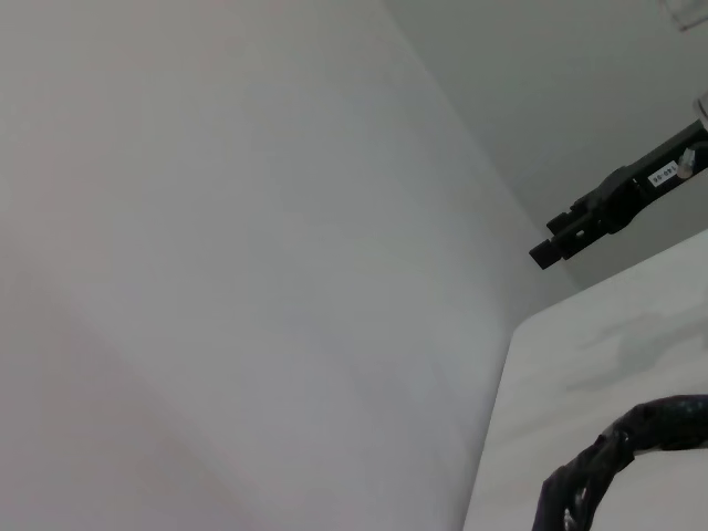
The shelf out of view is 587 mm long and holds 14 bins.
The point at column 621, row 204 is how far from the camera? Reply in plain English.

Roughly 0.546 meters from the viewpoint.

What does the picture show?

A tilted view of plain pale surfaces, with a black mechanical part bearing a white label at the right and a shiny black, curved, wrapped-looking object below it.

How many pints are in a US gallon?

8 pints

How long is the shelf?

587 mm

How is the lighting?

Soft and rather dim

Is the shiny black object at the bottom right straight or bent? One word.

Bent

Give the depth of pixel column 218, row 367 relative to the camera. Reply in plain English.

Roughly 0.439 meters from the viewpoint.

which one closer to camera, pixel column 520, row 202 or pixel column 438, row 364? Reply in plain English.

Pixel column 438, row 364, it seems.

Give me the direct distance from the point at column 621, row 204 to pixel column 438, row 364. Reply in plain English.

0.236 meters

